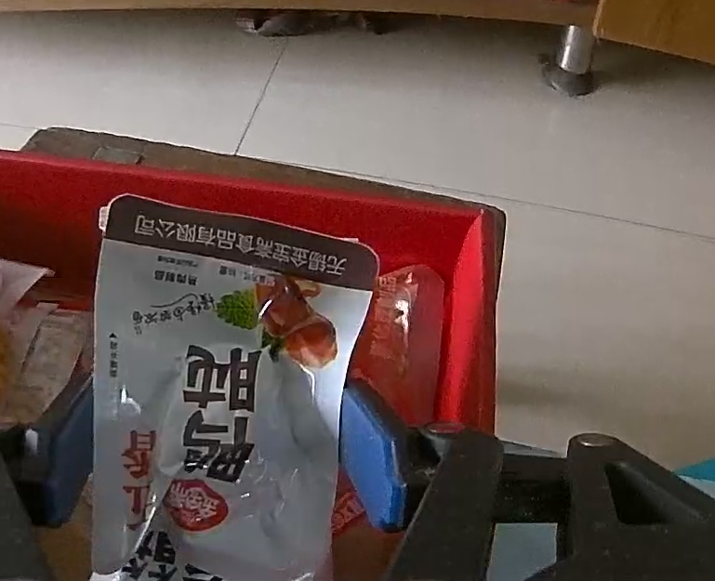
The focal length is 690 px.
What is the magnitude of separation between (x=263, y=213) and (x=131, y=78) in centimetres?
63.3

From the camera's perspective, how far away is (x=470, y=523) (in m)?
0.076

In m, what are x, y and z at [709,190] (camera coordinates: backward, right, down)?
(-0.713, 0.407, -0.103)

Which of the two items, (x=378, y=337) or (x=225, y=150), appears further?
(x=225, y=150)

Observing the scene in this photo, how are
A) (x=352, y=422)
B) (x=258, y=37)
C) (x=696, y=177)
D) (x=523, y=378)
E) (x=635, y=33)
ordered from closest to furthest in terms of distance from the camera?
(x=352, y=422)
(x=523, y=378)
(x=635, y=33)
(x=696, y=177)
(x=258, y=37)

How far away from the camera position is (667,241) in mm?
665

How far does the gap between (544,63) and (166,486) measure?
81.1cm

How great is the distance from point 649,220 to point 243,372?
0.639 meters

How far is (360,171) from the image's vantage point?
70.1 cm

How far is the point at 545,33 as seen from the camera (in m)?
0.868

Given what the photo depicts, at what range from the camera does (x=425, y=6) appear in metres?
0.691

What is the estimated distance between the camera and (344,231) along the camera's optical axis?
242 mm

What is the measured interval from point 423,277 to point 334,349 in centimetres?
10.9

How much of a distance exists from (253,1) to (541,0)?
31.2 centimetres

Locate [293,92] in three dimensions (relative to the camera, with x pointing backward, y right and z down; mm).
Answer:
(-771, -70, -226)

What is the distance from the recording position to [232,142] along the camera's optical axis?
716mm

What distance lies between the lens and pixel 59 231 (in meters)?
0.257

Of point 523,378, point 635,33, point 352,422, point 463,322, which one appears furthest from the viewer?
point 635,33

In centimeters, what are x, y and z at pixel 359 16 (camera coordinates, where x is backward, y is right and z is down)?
(-84.5, 1.1, -34.9)

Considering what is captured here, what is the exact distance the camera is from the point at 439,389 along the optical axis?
0.795 feet

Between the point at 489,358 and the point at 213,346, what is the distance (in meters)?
0.088

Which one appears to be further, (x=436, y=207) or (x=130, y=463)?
(x=436, y=207)

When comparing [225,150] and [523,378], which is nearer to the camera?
[523,378]
